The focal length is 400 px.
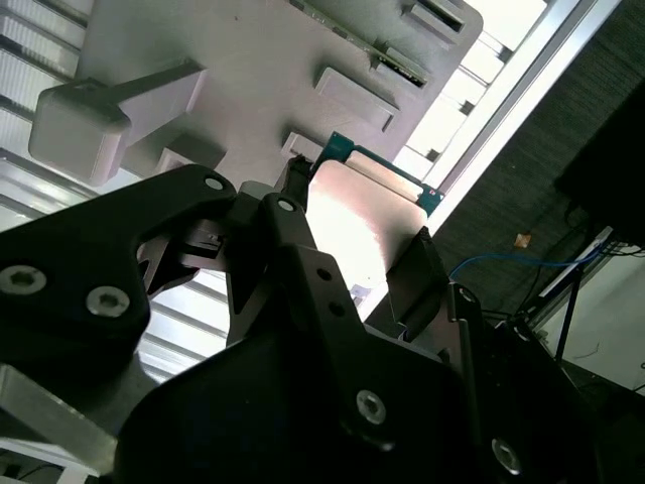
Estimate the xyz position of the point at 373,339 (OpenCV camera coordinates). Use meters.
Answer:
(0.011, 0.021, 0.085)

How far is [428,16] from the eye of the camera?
0.739 feet

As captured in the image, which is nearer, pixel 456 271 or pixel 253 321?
pixel 253 321

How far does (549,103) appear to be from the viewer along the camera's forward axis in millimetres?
1061

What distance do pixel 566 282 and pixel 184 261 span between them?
1.218 metres

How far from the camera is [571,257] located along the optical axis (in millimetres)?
1272

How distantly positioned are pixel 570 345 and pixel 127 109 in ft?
4.937

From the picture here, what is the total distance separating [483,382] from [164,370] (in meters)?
0.388

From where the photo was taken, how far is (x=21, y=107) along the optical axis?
0.281m

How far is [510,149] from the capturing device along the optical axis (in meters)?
1.127

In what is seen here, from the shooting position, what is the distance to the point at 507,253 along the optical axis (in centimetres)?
129.2

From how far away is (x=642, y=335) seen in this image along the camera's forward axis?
1.286m

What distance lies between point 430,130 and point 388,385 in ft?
0.819

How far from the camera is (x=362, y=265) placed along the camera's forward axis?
15.1 centimetres

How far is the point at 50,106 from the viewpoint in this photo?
0.457ft

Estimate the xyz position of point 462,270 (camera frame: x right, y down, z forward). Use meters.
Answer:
(0.469, 0.104, 1.328)

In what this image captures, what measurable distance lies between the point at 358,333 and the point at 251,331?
0.031 metres

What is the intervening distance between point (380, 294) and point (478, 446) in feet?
0.953

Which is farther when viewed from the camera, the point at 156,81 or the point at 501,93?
the point at 501,93

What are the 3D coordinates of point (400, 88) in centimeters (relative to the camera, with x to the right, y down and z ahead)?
(5.3, -10.1, 26.5)

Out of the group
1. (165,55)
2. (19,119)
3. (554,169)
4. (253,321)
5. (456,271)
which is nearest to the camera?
(253,321)

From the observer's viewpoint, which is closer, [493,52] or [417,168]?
[493,52]

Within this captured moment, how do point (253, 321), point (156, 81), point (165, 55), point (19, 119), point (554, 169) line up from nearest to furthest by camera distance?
point (253, 321), point (156, 81), point (165, 55), point (19, 119), point (554, 169)
